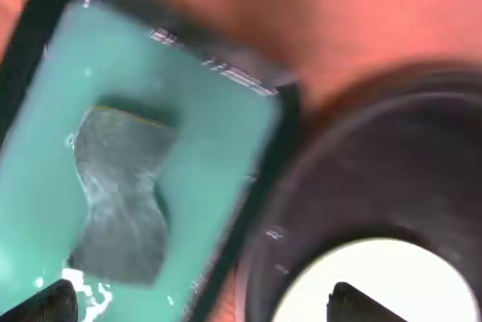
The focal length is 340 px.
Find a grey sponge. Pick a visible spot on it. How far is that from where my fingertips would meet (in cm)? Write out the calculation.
Where the fingertips would meet: at (199, 298), depth ≈ 9.5 cm
Grey sponge: at (123, 195), depth ≈ 22.9 cm
Ahead = object depth − fingertip depth = 22.9 − 9.5 = 13.4 cm
Right of the fingertips ≈ -5.3 cm
Down from the fingertips ≈ -2.3 cm
Straight-line distance = √(ahead² + right² + down²) = √(13.4² + (-5.3)² + (-2.3)²) = 14.6 cm
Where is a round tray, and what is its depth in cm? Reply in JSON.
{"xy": [365, 149], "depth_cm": 27.7}
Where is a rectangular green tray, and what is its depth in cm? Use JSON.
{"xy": [5, 180], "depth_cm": 23.4}
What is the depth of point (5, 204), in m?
0.236
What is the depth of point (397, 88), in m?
0.275
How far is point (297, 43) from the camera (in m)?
0.261
